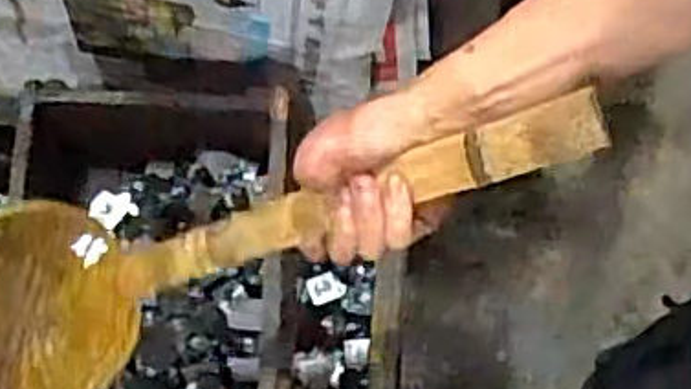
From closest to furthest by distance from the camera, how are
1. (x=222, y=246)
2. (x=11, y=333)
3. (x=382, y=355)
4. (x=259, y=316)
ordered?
(x=222, y=246) < (x=11, y=333) < (x=259, y=316) < (x=382, y=355)

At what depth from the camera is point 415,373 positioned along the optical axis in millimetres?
1344

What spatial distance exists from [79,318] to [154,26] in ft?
1.08

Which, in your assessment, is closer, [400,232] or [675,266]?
[400,232]

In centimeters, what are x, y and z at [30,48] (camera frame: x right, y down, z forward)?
(-30.3, -14.0, 99.0)

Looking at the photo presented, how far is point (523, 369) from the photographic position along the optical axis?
1.38 meters

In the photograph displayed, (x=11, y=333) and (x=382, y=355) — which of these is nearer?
(x=11, y=333)

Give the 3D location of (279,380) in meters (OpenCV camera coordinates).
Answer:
(-0.055, 0.156, 0.867)

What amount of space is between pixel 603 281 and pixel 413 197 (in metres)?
0.91

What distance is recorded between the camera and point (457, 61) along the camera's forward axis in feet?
1.80

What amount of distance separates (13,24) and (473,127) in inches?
22.43

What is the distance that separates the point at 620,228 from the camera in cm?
140.1

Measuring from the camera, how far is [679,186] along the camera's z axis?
1.42 metres

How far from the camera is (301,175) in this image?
22.36 inches

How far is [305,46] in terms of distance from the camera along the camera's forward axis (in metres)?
0.91

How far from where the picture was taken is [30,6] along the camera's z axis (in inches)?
36.71

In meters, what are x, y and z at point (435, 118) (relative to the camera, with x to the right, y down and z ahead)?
(0.047, -0.040, 0.552)

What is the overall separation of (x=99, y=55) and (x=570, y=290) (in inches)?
28.15

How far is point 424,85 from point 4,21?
1.792 ft

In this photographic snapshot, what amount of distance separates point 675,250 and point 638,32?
997mm

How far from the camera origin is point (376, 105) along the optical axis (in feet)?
1.83

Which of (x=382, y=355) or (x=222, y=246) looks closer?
(x=222, y=246)

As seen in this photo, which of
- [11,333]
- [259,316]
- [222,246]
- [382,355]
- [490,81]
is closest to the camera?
[490,81]
